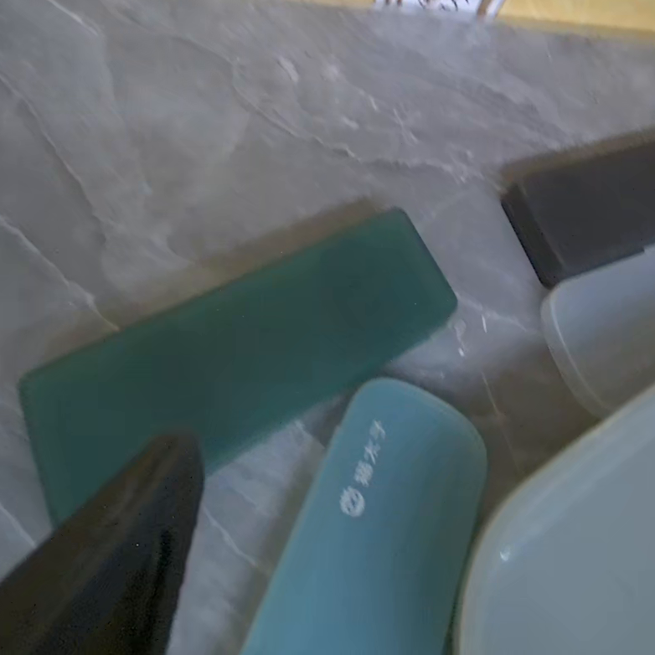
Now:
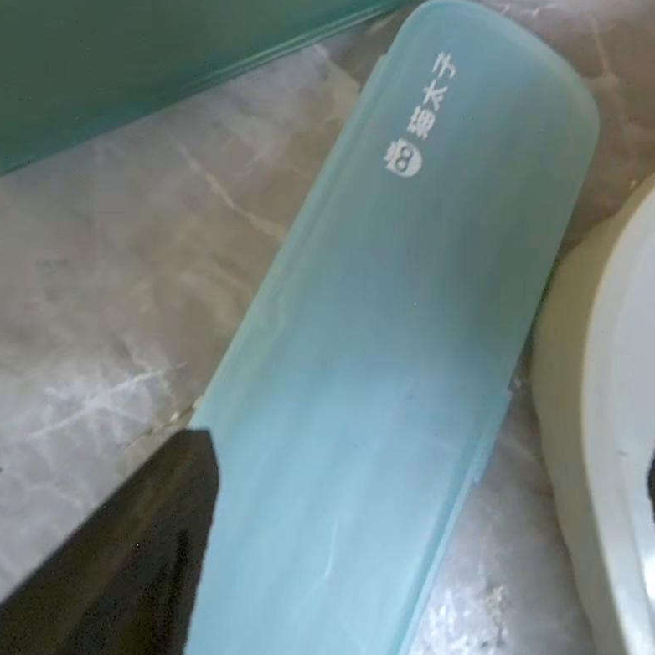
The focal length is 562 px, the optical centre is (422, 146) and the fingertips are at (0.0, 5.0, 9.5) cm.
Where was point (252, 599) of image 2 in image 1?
out of view
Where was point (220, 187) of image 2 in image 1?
[230, 537]
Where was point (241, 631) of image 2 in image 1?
out of view
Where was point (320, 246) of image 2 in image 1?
[297, 577]
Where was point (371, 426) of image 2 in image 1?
out of view
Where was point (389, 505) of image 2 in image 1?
out of view
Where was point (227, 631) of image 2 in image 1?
out of view
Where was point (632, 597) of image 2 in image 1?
out of view
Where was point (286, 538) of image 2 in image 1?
out of view
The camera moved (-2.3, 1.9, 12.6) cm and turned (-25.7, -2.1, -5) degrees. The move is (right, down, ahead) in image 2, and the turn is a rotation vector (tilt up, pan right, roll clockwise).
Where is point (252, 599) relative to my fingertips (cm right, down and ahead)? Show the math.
Match in image 1: out of view, so can't triangulate
Depth by eye ≈ 13.1 cm
Right of the camera ≈ -4.0 cm
Down from the camera ≈ 9.9 cm
From the fingertips = (right, down, depth) − fingertips = (-4.0, 9.9, 13.1) − (0.0, 5.0, 9.5) = (-4.0, 4.9, 3.6) cm
Between the fingers? no
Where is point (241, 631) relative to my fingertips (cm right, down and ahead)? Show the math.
Match in image 1: out of view, so can't triangulate
Depth by eye ≈ 13.0 cm
Right of the camera ≈ -4.2 cm
Down from the camera ≈ 10.5 cm
From the fingertips = (right, down, depth) − fingertips = (-4.2, 10.5, 13.0) − (0.0, 5.0, 9.5) = (-4.2, 5.5, 3.5) cm
Between the fingers? no
